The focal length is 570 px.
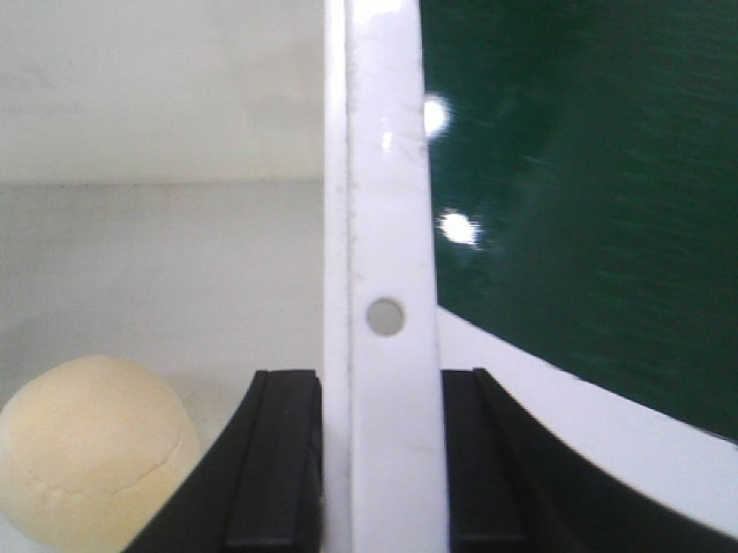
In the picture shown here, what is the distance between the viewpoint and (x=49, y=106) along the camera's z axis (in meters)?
0.28

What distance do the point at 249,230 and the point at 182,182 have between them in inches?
2.07

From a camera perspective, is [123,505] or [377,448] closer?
[377,448]

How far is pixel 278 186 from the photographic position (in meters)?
0.35

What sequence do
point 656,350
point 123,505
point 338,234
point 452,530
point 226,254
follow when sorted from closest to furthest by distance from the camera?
1. point 452,530
2. point 338,234
3. point 123,505
4. point 226,254
5. point 656,350

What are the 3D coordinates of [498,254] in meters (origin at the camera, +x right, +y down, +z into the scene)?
(0.093, -0.003, 0.412)

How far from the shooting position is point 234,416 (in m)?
0.10

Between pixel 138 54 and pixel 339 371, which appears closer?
pixel 339 371

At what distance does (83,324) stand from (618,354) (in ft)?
1.10

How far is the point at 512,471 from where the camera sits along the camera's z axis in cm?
7.9

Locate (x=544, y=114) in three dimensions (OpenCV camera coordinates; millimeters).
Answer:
(148, -122, 485)

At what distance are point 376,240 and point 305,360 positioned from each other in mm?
233

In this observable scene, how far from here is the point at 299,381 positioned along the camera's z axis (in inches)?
4.05

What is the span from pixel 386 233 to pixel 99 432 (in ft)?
0.68

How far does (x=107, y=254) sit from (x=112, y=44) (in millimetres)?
145

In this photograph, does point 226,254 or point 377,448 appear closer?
point 377,448

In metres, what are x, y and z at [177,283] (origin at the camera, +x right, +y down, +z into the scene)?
(-0.113, 0.015, 0.335)

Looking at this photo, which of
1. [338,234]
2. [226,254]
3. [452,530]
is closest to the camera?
[452,530]

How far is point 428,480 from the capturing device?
3.17 inches

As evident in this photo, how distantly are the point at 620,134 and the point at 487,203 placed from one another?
0.14 m

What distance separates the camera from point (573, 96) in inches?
19.48

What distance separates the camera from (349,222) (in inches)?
3.90

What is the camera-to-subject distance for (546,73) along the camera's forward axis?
0.51 m
